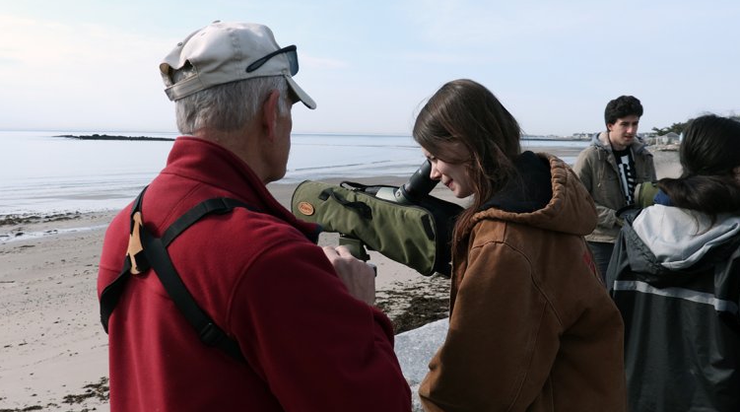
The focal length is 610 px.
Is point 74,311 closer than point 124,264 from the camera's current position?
No

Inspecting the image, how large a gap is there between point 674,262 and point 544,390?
1.09m

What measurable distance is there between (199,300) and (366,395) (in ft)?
1.29

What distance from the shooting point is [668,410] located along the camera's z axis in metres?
2.76

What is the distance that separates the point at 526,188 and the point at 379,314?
68cm

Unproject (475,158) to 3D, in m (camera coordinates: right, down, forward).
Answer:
(0.34, -0.15, 1.96)

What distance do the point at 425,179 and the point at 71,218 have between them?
50.7 ft

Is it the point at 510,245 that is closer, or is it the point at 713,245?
the point at 510,245

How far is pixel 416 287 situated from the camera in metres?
7.77

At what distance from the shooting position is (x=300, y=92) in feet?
5.29

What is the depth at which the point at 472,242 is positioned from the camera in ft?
6.11

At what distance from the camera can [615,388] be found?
1.90 meters

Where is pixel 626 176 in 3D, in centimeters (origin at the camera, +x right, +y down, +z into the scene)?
(221, -25, 527)

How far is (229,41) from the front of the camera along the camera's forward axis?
1.48 m

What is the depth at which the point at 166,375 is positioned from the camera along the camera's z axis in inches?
50.2

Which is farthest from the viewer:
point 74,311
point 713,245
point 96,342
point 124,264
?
point 74,311

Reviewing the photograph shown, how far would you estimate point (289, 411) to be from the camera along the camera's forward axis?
1253 millimetres

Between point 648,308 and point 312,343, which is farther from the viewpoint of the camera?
point 648,308

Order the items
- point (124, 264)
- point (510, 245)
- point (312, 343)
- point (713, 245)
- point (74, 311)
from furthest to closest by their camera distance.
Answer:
point (74, 311) → point (713, 245) → point (510, 245) → point (124, 264) → point (312, 343)

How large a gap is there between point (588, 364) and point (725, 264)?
1.00 meters

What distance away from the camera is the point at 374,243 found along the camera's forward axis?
2.33 m

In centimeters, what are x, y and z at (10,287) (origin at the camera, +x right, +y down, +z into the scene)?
(-517, 117, 872)

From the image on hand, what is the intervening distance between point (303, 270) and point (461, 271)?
822 mm
